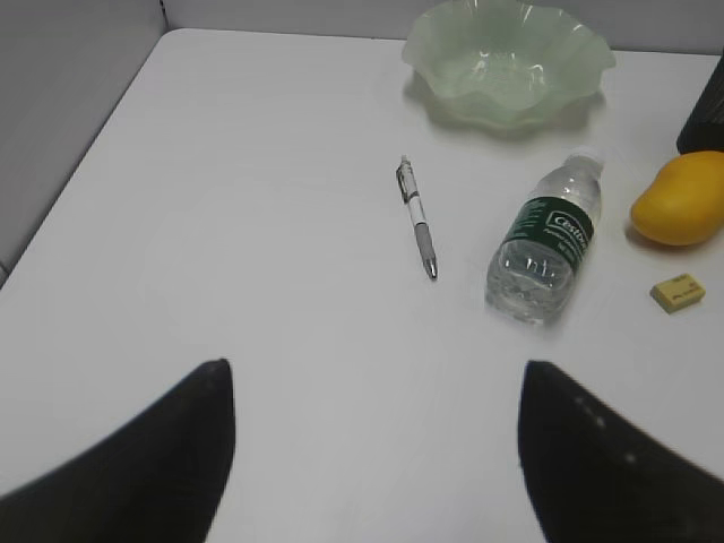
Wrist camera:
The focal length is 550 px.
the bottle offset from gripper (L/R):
0.12 m to the right
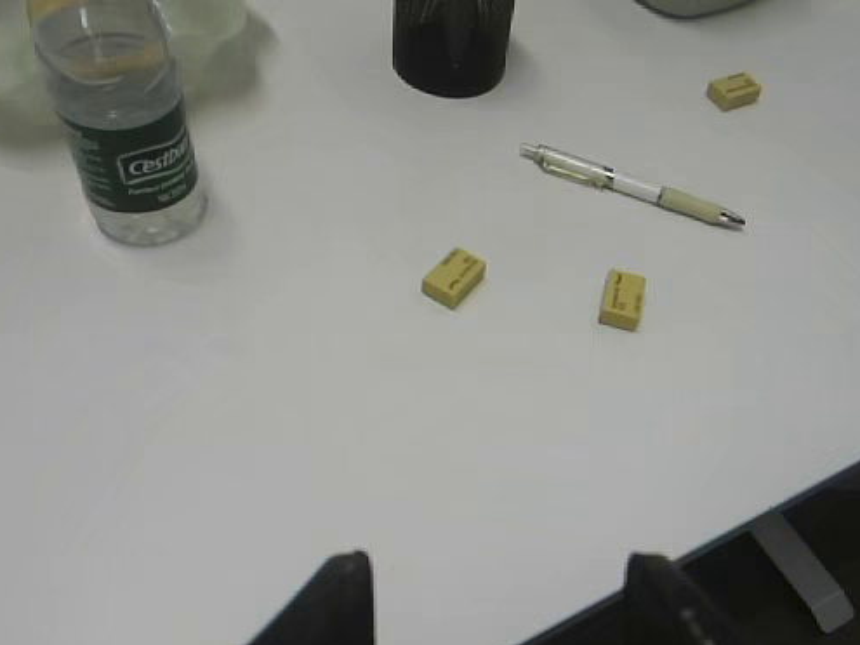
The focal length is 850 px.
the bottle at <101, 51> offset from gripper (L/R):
0.17 m to the left
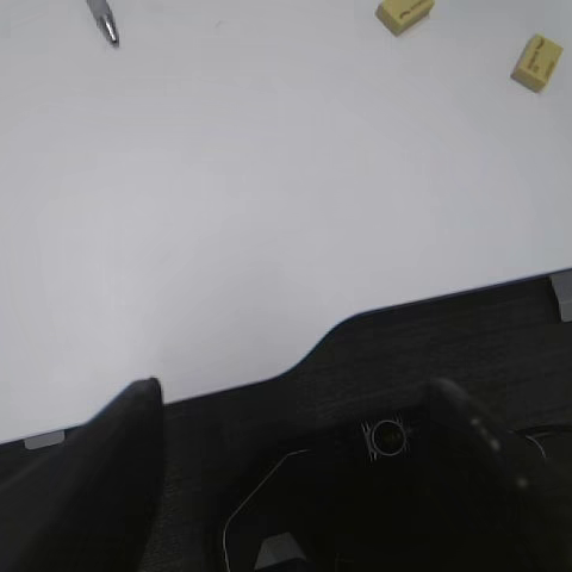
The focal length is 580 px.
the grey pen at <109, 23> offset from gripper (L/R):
0.10 m to the left
